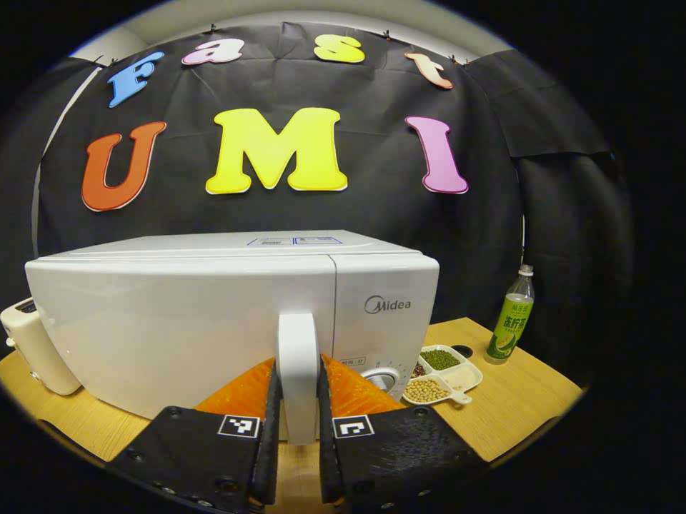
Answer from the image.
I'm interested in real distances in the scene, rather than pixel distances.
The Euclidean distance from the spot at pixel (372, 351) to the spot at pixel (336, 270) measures seven centimetres.
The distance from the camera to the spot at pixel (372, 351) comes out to fourteen centimetres.
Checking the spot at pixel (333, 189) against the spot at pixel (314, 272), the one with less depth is the spot at pixel (314, 272).
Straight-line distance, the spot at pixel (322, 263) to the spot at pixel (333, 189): forty-four centimetres.
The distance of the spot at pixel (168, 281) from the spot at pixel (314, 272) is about nine centimetres.
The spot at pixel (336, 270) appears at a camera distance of twelve centimetres.
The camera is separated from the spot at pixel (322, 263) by thirteen centimetres.
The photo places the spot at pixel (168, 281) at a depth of ten centimetres.
